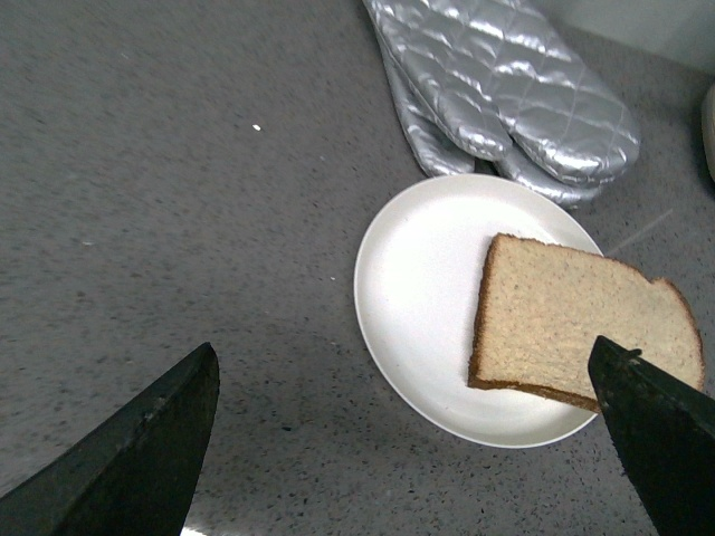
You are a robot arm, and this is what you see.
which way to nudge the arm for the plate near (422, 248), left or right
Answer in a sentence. With the gripper as reference, the plate near (422, 248) sits to the right.
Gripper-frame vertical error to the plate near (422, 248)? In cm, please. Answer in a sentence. The TCP, moving up or down in the gripper's frame to center on the plate near (422, 248), needs to go 7.3 cm down.
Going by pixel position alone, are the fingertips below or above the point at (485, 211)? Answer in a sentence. In the picture, the fingertips are below the point at (485, 211).
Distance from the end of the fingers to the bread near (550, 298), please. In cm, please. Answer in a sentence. From the end effector fingertips to the bread near (550, 298) it is 21.9 cm.
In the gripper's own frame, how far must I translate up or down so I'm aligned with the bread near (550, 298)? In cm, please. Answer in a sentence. The up/down offset of the bread near (550, 298) from the tool axis, in the gripper's own frame, is 9.1 cm down.
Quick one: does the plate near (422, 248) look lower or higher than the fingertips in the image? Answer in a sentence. The plate near (422, 248) is higher in the image.
